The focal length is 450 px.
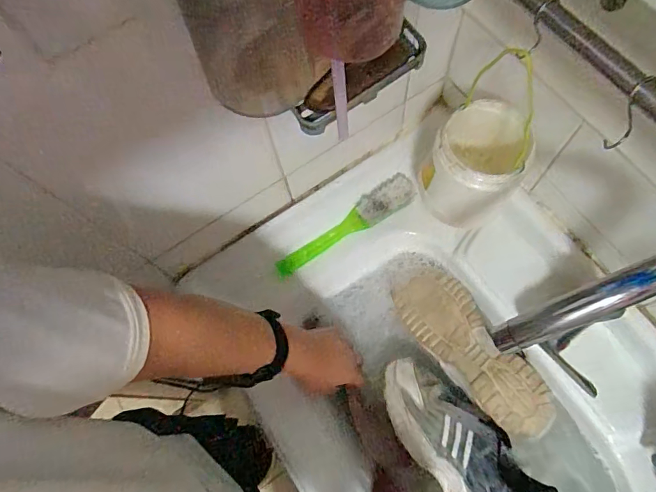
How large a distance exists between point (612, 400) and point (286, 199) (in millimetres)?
513

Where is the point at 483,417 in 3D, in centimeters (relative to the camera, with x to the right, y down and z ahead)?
(21.1, 23.3, 61.3)

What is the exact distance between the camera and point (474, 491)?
1.826 ft

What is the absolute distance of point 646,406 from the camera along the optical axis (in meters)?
0.563

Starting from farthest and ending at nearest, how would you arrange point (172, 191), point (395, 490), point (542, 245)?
point (542, 245) → point (395, 490) → point (172, 191)

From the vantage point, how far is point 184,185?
50.7 cm

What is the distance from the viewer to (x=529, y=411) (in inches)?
23.63

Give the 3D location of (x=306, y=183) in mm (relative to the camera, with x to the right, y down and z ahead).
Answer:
(-31, -90, 649)

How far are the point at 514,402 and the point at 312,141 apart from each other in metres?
0.437

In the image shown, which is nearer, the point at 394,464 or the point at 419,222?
the point at 394,464

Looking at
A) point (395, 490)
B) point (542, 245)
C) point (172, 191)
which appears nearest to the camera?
point (172, 191)

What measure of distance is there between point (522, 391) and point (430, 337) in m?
0.140

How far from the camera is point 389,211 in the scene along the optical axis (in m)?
0.682

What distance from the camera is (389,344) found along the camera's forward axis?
666 millimetres

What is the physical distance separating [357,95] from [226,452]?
1.485 ft

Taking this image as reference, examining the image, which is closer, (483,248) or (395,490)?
(395,490)

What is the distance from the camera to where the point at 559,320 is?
0.294m

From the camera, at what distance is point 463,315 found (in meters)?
0.662

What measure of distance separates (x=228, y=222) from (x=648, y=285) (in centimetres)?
47.0

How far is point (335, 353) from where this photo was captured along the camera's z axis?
627mm

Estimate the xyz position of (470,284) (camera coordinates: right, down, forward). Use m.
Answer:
(0.213, 0.057, 0.675)

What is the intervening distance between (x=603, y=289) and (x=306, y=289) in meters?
0.448
